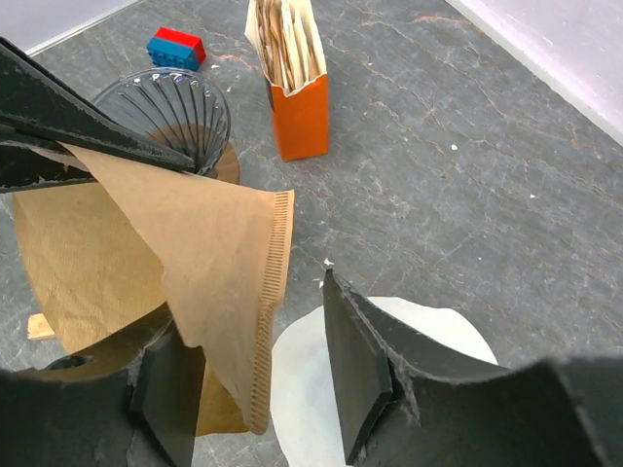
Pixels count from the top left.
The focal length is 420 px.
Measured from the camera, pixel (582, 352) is 41 cm away.
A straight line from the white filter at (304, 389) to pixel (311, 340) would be 2 cm long.
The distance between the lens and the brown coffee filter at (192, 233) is 12 cm.
